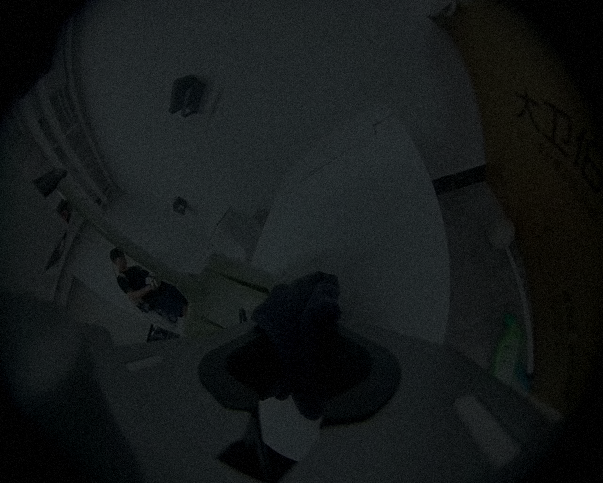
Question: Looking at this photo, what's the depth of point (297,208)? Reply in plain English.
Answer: Maybe 29.4 cm.

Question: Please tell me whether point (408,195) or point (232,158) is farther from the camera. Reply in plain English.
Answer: Point (232,158), it's more distant.

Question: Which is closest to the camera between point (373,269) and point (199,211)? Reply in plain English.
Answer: Should be point (373,269).

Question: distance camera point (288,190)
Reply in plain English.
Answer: Its depth is about 40.2 cm.

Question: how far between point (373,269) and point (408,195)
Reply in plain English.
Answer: ~8.1 cm

